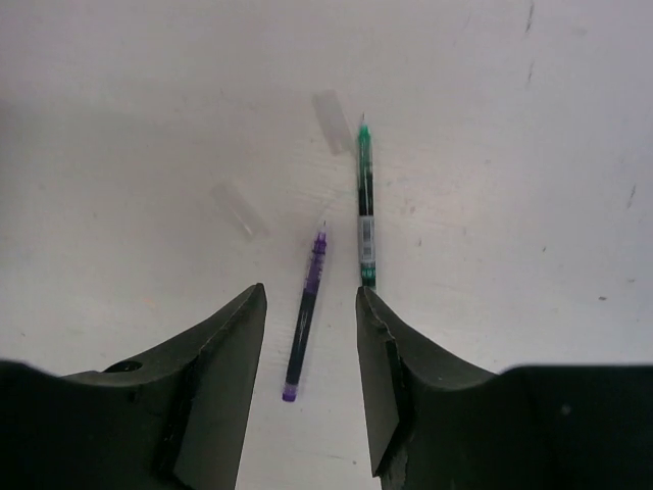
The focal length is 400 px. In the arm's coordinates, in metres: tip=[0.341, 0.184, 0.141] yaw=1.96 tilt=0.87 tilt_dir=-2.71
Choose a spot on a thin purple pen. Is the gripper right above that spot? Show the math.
Thin purple pen: at (311, 285)
Going straight down, the gripper lands at: (326, 273)
Offset right in the image: about -0.010 m
Offset up in the image: about -0.008 m
Image right, in the arm's axes = (cos(yaw), sin(yaw)) = (cos(1.96), sin(1.96)) = (-0.379, 0.925)
Image up, in the arm's axes = (-sin(yaw), cos(yaw)) = (-0.925, -0.379)
Move = offset right * image right + offset up * image up = -0.010 * (-0.379, 0.925) + (-0.008) * (-0.925, -0.379) = (0.011, -0.006) m
Target = tip + move = (0.341, 0.184) + (0.011, -0.006) = (0.352, 0.178) m
Length of the move = sqrt(0.011^2 + (-0.006)^2) = 0.013 m
Lined up (within 0.02 m)? 0.013 < 0.02, so yes
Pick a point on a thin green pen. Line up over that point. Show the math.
Thin green pen: at (365, 181)
Going straight down, the gripper lands at: (326, 273)
Offset right in the image: about 0.025 m
Offset up in the image: about 0.060 m
Image right, in the arm's axes = (cos(yaw), sin(yaw)) = (cos(1.96), sin(1.96)) = (-0.379, 0.925)
Image up, in the arm's axes = (-sin(yaw), cos(yaw)) = (-0.925, -0.379)
Move = offset right * image right + offset up * image up = 0.025 * (-0.379, 0.925) + 0.060 * (-0.925, -0.379) = (-0.065, 0.000) m
Target = tip + move = (0.341, 0.184) + (-0.065, 0.000) = (0.276, 0.184) m
Length of the move = sqrt((-0.065)^2 + 0.000^2) = 0.065 m
Lined up already (within 0.02 m)? 0.065 >= 0.02, so no
